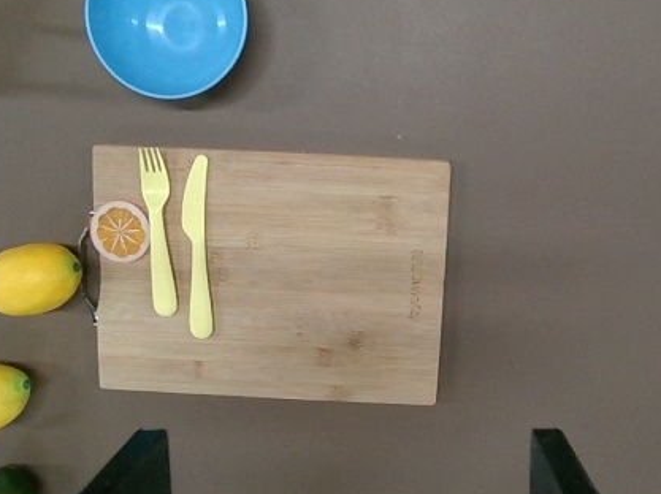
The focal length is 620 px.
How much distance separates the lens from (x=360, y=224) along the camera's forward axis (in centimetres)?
57.0

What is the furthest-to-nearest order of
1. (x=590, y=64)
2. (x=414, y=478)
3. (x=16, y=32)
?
(x=414, y=478), (x=16, y=32), (x=590, y=64)

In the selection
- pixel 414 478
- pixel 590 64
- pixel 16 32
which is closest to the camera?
pixel 590 64

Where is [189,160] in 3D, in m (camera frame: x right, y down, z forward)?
(-0.128, -0.080, 0.572)

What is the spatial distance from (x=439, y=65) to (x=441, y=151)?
0.256 feet

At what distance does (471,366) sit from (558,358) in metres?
0.09

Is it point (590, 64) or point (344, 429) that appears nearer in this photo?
point (590, 64)

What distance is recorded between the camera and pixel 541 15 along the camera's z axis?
1.727 ft

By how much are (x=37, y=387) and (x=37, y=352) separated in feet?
0.12

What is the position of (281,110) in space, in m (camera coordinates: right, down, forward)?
(-0.044, -0.127, 0.567)

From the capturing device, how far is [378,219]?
22.32 inches

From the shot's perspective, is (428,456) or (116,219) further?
(428,456)

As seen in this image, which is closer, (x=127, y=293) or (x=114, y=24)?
(x=114, y=24)

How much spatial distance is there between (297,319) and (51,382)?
0.26 meters

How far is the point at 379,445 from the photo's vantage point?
0.63m

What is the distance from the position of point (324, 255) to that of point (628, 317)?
0.30m

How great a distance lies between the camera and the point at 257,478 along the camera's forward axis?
2.123 feet

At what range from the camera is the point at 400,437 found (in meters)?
0.62

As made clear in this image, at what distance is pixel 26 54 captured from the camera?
579mm

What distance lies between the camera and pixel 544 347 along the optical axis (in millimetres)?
590

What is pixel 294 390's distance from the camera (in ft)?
2.00

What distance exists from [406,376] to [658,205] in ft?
0.95

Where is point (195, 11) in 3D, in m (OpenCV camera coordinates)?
(-0.119, -0.209, 0.546)
